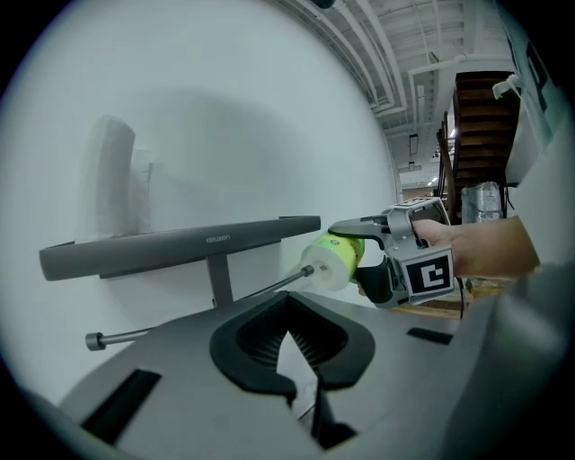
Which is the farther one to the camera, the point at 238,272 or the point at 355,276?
the point at 355,276

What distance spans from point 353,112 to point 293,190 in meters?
0.809

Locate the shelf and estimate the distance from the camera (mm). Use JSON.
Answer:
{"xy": [180, 244], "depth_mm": 76}

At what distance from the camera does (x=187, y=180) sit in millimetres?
148

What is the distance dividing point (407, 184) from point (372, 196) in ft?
13.939

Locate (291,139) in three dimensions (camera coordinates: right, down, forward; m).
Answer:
(0.010, -0.200, 0.272)

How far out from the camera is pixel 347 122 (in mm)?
525

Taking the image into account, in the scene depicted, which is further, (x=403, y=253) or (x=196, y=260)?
(x=196, y=260)

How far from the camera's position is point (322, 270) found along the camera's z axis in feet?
0.713

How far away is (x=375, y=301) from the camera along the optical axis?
6.57 inches

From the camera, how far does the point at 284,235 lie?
0.453 feet

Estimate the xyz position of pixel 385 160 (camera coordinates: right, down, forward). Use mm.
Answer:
(1273, -881, 1411)

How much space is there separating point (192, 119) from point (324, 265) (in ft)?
0.985

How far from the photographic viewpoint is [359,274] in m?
0.216

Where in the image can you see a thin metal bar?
[278, 284]

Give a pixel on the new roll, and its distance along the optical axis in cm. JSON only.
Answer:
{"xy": [339, 257], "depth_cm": 19.0}

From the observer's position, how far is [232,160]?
7.41 inches

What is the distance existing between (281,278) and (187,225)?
0.194 m

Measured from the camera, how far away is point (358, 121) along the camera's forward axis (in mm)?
661

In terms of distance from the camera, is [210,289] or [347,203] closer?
[210,289]
